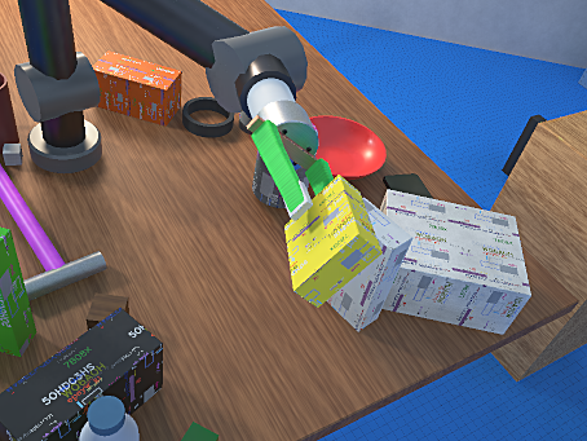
Of the bowl near [348, 146] and the surface at [532, 151], the more remote from the camera is the surface at [532, 151].
In camera coordinates, the surface at [486, 260] has a depth of 784 mm.
Of the surface at [105, 76] and the surface at [106, 400], the one in front from the camera's view is the surface at [106, 400].
The camera is separated from the surface at [464, 226] by 826 mm.
From the lens, the surface at [158, 120] is about 1021 mm away.
The range from the camera to the surface at [153, 53] is 1192 mm.
